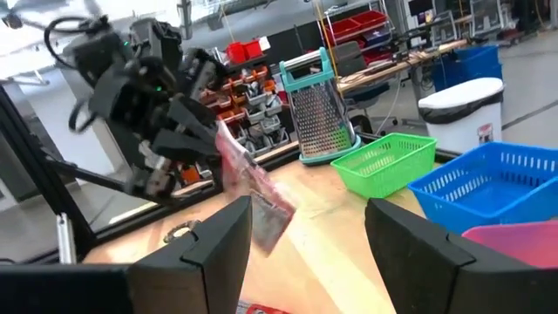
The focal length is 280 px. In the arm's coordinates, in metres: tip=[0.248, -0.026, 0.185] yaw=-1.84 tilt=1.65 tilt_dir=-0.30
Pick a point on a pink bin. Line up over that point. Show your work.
Pink bin: pixel (526, 241)
Spot straight below the gripper: below the image
Offset right in the image ≈ 0.147 m
Offset up in the image ≈ 0.096 m
Image right, in the arm's axes = (cos(yaw), sin(yaw)) = (cos(-1.84), sin(-1.84)) = (-0.266, -0.964)
Image up, in the arm's axes = (-sin(yaw), cos(yaw)) = (0.964, -0.266)
Move = offset right × image right + offset up × image up = 0.147 × (-0.266, -0.964) + 0.096 × (0.964, -0.266) = (0.053, -0.167) m
Goal = tip + move = (0.248, -0.026) + (0.053, -0.167) = (0.301, -0.193) m
Length of the move = √(0.053² + (-0.167)²) = 0.175 m
Lined up before moving (within 0.02 m)? 0.175 ≥ 0.02, so no
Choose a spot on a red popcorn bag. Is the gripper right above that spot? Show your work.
Red popcorn bag: pixel (247, 181)
Spot straight below the gripper: below the image
Offset right in the image ≈ -0.048 m
Offset up in the image ≈ 0.118 m
Image right, in the arm's axes = (cos(yaw), sin(yaw)) = (cos(-1.84), sin(-1.84)) = (-0.266, -0.964)
Image up, in the arm's axes = (-sin(yaw), cos(yaw)) = (0.964, -0.266)
Move = offset right × image right + offset up × image up = -0.048 × (-0.266, -0.964) + 0.118 × (0.964, -0.266) = (0.127, 0.015) m
Goal = tip + move = (0.248, -0.026) + (0.127, 0.015) = (0.375, -0.011) m
Length of the move = √(0.127² + 0.015²) = 0.128 m
Lined up (within 0.02 m)? 0.128 ≥ 0.02, so no
